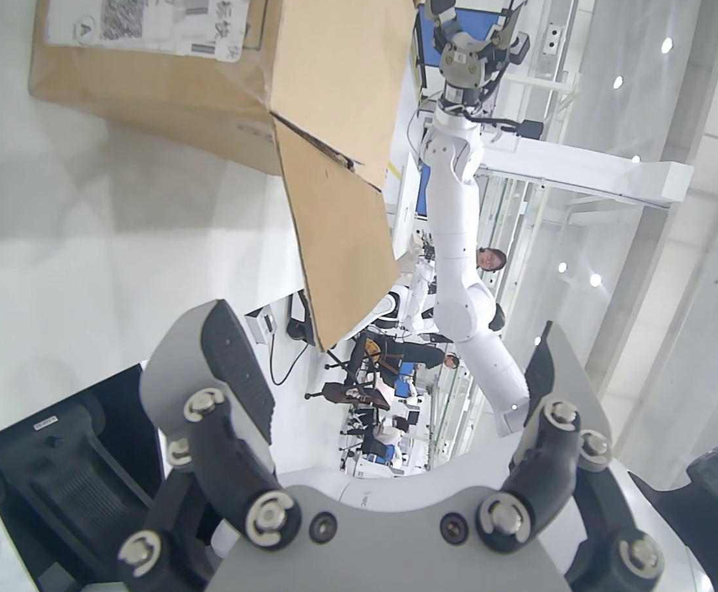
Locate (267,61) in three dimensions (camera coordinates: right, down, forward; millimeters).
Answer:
(-42, -106, 144)

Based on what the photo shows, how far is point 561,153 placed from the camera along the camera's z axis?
4.516 meters

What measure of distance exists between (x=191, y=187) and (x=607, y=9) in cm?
713.2

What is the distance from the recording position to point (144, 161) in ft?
0.900

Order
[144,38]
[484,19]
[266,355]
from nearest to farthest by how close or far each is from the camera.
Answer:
[144,38] → [266,355] → [484,19]

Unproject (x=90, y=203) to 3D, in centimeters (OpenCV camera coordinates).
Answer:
(-19.8, -6.8, 24.0)

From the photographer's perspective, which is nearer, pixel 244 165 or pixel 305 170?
pixel 305 170

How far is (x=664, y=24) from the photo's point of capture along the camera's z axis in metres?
3.620

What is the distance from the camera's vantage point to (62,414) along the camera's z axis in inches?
24.76

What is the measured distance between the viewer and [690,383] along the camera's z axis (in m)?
3.598

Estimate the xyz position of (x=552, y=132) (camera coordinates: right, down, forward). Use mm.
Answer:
(3323, -2853, 5090)

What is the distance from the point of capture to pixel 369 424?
163.66 inches

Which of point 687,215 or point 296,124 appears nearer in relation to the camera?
point 296,124

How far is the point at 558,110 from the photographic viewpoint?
16.078 feet

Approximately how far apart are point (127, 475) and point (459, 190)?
92.9 cm

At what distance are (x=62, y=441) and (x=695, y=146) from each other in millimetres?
6243

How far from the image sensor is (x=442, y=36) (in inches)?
16.56

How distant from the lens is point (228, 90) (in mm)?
151

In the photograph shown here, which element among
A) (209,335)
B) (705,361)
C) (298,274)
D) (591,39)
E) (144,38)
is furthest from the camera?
(591,39)

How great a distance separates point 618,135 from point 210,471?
675.4cm

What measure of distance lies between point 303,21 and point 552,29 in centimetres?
664.8

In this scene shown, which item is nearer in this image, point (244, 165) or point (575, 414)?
point (575, 414)

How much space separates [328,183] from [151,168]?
0.174 meters
